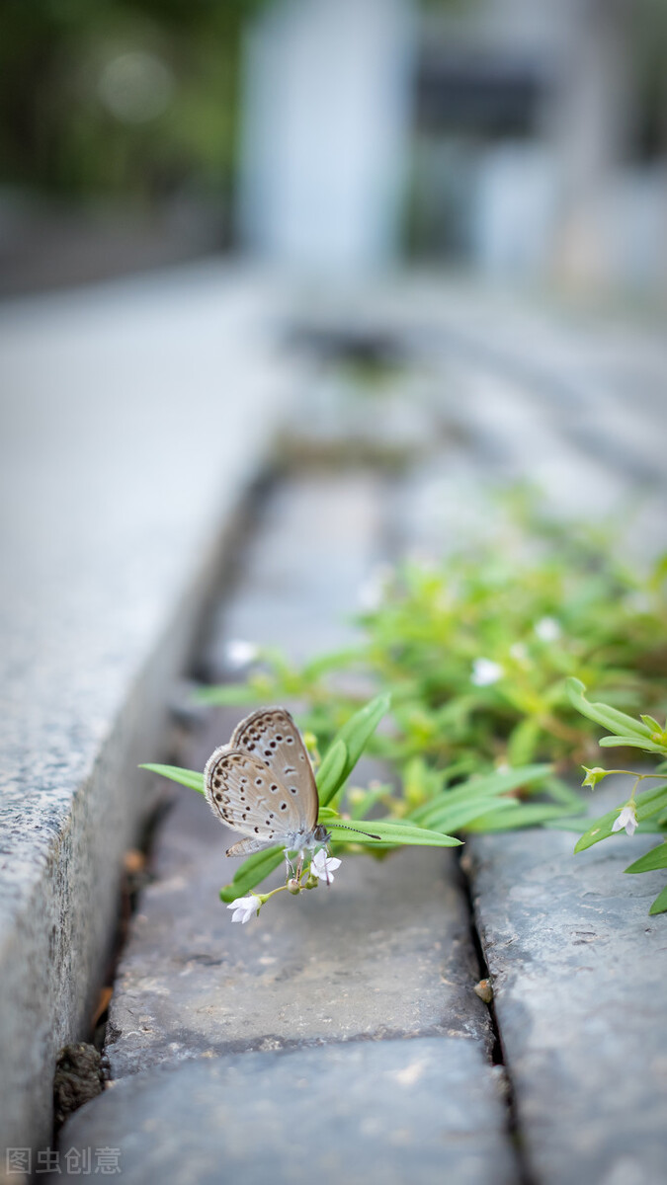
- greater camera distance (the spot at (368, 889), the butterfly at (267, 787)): the spot at (368, 889)
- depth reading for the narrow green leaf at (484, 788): 147 millimeters
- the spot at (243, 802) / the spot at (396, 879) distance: 36 millimeters
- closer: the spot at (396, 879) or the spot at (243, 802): the spot at (243, 802)
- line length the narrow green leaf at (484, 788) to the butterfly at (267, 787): 34 millimeters
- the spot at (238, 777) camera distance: 123 millimeters
